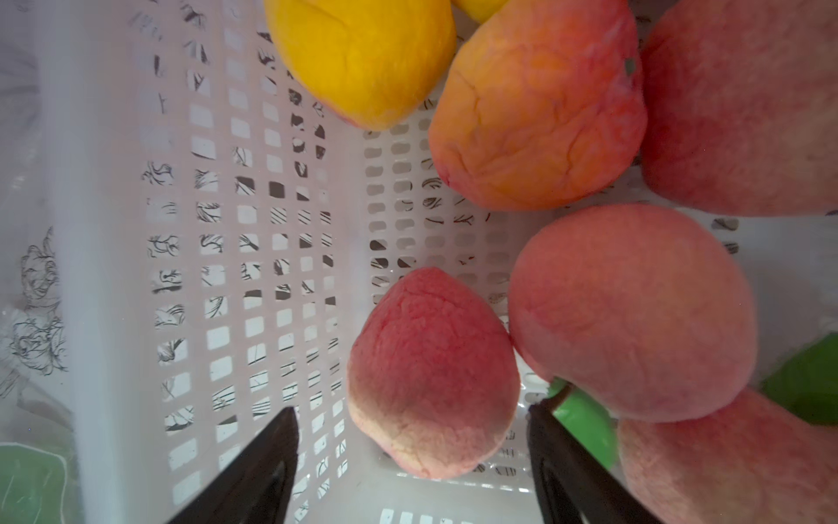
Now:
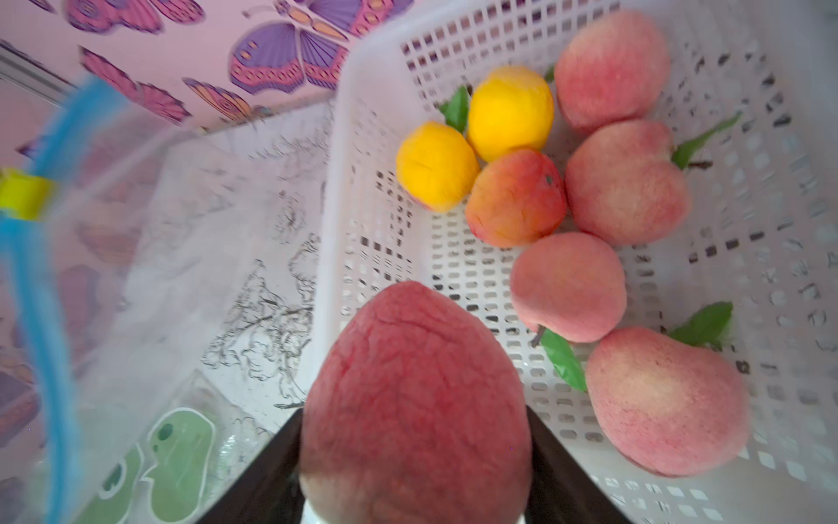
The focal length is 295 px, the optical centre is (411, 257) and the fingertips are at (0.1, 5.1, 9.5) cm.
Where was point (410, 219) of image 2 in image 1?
[321, 141]
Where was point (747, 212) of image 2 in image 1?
out of view
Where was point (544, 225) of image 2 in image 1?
[599, 183]
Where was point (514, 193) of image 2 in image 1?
[559, 104]
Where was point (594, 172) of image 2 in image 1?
[768, 59]
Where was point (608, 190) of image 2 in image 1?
[798, 111]
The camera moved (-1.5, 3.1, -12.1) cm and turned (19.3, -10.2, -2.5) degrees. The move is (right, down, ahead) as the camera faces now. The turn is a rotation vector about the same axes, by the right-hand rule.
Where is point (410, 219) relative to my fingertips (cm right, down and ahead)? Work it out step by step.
Same point in image 1: (321, 141)
Lens distortion: small
With the camera's turn undone = (321, 141) rotated by (-19.3, 10.2, 2.5) degrees = (383, 246)
Disparity in x = 383 − 410 = -27 px
Pixels from centre = 383 − 411 = -28 px
Depth = (focal length × move right − pixels from centre × move ahead) / disparity = (295 × (-1.5) − (-28) × (-12.1)) / (-27) = (-442.5 − 338.8) / (-27) = -781.3 / (-27) = 28.9 cm
Right of the camera ≈ -0.1 cm
Down from the camera ≈ -3.5 cm
Offset = (right, down, depth) − fingertips = (-0.1, -3.5, 28.9) − (0.1, 5.1, 9.5) = (-0.2, -8.6, 19.4) cm
Between the fingers? no
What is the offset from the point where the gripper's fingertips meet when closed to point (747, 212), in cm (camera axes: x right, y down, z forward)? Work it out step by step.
Same point in image 1: out of view, so can't triangulate
Depth by eye ≈ 16.4 cm
Right of the camera ≈ 18.7 cm
Down from the camera ≈ -2.3 cm
Offset = (right, down, depth) − fingertips = (18.7, -2.3, 16.4) − (0.1, 5.1, 9.5) = (18.6, -7.4, 6.9) cm
Between the fingers? no
